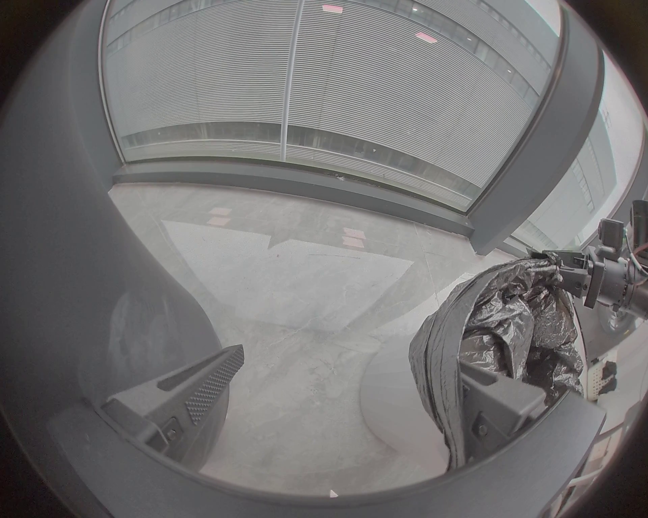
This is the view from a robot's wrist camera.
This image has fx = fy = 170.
The actual distance between the surface at column 278, row 263 and the surface at column 378, row 115 is close to 43.1 centimetres.
The surface at column 378, row 115 appears at a camera distance of 35.0 centimetres.
Seen from the camera, the surface at column 266, row 374 lies at a depth of 22.0 centimetres.
The scene depth at the surface at column 325, row 205 is 47.8 centimetres.
In terms of distance to the camera, between the surface at column 278, row 263 and the surface at column 310, row 321 the larger belongs to the surface at column 278, row 263.
